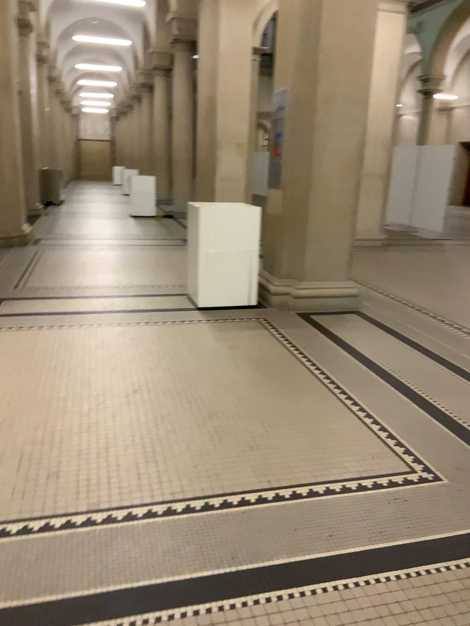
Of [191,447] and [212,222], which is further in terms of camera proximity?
[212,222]

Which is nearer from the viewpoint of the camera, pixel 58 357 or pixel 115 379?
pixel 115 379

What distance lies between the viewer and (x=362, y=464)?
254 centimetres

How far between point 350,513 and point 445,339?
2.66m

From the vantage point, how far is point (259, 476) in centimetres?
241

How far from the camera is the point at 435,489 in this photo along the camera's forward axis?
2371mm

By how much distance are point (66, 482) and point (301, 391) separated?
1578 millimetres

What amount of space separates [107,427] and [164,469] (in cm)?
51

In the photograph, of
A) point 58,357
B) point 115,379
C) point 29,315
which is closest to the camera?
point 115,379

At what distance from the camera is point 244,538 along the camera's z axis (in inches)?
79.3

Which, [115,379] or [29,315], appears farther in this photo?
[29,315]

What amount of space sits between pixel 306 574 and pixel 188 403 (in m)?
1.43

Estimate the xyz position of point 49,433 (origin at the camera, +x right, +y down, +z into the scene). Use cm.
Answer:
(-97, 63, 271)

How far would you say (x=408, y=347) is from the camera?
4223mm

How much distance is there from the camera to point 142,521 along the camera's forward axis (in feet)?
6.86

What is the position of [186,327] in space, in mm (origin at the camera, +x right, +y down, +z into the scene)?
(-432, 143, 4520)

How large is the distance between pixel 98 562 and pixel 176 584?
1.00 ft

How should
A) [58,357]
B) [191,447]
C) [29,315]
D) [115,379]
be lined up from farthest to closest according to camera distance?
1. [29,315]
2. [58,357]
3. [115,379]
4. [191,447]

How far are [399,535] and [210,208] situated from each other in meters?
3.56

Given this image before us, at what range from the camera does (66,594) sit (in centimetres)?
172

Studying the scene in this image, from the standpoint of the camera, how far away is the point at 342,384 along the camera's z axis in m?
3.48

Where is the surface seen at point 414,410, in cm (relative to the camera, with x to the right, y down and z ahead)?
(106, 60, 313)

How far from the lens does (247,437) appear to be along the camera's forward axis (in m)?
2.75
